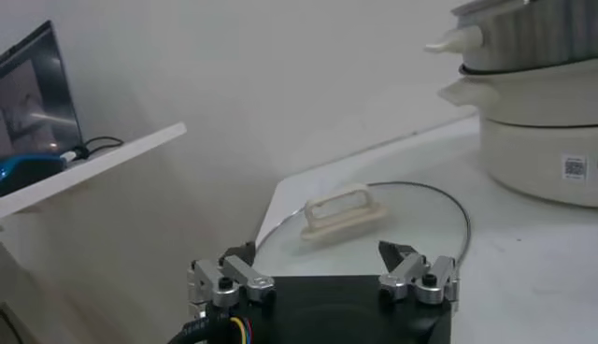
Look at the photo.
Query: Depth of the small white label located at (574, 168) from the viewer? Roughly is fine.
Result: 11 in
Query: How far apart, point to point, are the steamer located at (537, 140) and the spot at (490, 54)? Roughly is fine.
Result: 4 in
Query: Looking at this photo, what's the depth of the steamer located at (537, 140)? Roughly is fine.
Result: 12 in
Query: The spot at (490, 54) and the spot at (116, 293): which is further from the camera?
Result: The spot at (116, 293)
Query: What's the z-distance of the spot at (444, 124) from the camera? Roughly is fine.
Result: 26 in
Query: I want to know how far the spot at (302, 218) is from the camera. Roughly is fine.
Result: 20 in
